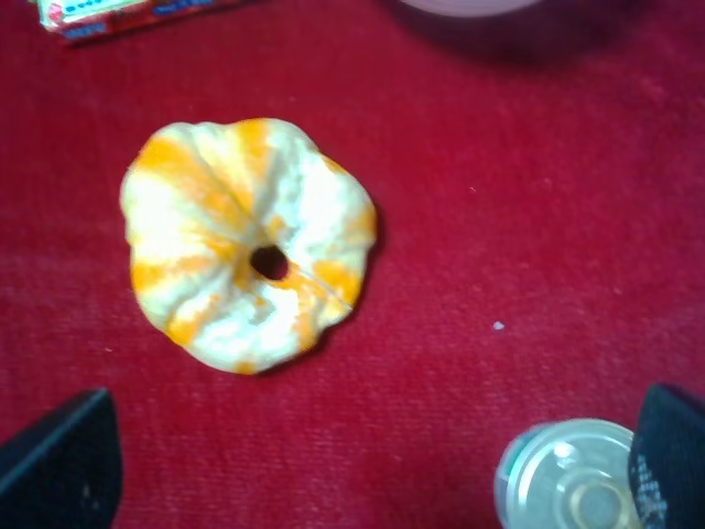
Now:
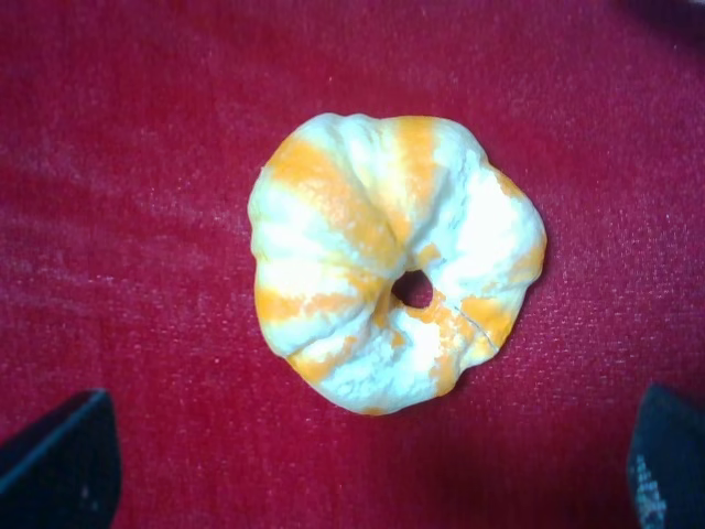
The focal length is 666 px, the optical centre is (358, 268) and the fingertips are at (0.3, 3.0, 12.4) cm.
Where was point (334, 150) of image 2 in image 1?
[183, 140]
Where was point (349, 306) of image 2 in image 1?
[208, 267]
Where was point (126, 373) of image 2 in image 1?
[28, 371]
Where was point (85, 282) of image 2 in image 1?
out of view
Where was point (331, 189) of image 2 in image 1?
[182, 169]
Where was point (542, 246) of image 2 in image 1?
[368, 213]
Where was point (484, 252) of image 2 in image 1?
[321, 220]
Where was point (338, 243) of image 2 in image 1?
[192, 211]
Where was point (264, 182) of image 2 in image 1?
[130, 174]
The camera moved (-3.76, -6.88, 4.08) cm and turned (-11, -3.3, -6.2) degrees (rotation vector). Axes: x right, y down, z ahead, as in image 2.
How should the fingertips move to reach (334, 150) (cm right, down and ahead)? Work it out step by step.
In image 1: (183, 140)
Lens distortion: small
Without the rotation = (183, 140) rotated by (11, 3.3, 6.2) degrees = (237, -14)
Parallax in y = -14 - 150 = -164 px
Pixels from centre = -14 - 268 = -282 px
Depth = (focal length × move down - pixels from centre × move ahead) / parallax = (666 × (-6.88) - (-282) × 4.08) / (-164) = (-4582.08 - (-1150.56)) / (-164) = -3431.52 / (-164) = 20.9 cm
Right of the camera = (x - centre x) × depth / focal length = (334 - 358) × 20.9 / 666 = -0.8 cm
Down from the camera = (y - centre y) × depth / focal length = (150 - 268) × 20.9 / 666 = -3.7 cm
From the fingertips = (right, down, depth) - fingertips = (-0.8, -3.7, 20.9) - (0.3, 3.0, 12.4) = (-1.1, -6.7, 8.5) cm
Between the fingers? no
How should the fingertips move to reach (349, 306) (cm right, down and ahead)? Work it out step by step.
In image 1: (208, 267)
Lens distortion: small
Without the rotation = (208, 267) rotated by (11, 3.3, 6.2) degrees = (253, 124)
Parallax in y = 124 - 306 = -182 px
Pixels from centre = 124 - 268 = -144 px
Depth = (focal length × move down - pixels from centre × move ahead) / parallax = (666 × (-6.88) - (-144) × 4.08) / (-182) = (-4582.08 - (-587.52)) / (-182) = -3994.56 / (-182) = 21.9 cm
Right of the camera = (x - centre x) × depth / focal length = (349 - 358) × 21.9 / 666 = -0.3 cm
Down from the camera = (y - centre y) × depth / focal length = (306 - 268) × 21.9 / 666 = 1.2 cm
From the fingertips = (right, down, depth) - fingertips = (-0.3, 1.2, 21.9) - (0.3, 3.0, 12.4) = (-0.6, -1.8, 9.5) cm
Between the fingers? no
